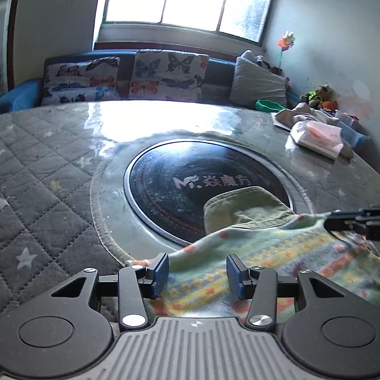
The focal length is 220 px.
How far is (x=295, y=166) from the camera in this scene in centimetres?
38.4

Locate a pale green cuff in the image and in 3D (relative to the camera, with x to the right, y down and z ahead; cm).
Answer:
(243, 209), at (6.2, 2.2, 24.8)

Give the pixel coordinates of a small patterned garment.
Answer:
[269, 263]

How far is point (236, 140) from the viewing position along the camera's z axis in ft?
1.368

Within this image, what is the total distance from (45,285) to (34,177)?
0.165 meters

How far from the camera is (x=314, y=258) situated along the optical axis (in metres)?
0.183

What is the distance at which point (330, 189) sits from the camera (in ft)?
1.126

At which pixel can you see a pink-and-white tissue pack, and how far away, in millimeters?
(317,137), 450 millimeters

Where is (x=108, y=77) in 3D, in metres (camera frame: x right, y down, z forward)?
(-0.638, -0.889, 1.455)

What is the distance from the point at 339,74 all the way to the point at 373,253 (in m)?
2.093

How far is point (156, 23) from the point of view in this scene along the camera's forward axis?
1.987 meters

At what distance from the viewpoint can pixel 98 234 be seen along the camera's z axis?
0.194 metres

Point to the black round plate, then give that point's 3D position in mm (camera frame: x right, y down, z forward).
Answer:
(166,187), at (-29, -4, 271)

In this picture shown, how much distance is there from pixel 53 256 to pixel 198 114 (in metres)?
0.436

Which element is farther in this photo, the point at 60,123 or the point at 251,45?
the point at 251,45

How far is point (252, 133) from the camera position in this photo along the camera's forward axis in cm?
46.5

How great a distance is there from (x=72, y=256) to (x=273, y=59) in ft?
9.785

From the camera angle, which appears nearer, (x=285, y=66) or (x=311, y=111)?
(x=311, y=111)

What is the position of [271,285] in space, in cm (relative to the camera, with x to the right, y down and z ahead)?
(3.5, 4.0, 8.1)

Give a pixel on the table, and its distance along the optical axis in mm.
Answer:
[36,190], 223 mm

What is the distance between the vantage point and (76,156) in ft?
0.946

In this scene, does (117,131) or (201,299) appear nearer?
(201,299)
